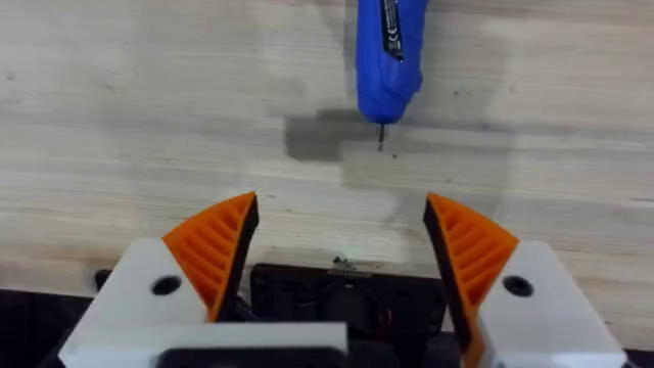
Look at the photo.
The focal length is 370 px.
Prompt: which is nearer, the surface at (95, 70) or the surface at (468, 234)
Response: the surface at (468, 234)

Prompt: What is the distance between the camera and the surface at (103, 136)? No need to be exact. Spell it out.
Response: thirty-four centimetres

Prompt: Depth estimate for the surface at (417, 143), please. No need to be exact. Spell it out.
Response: thirty-two centimetres

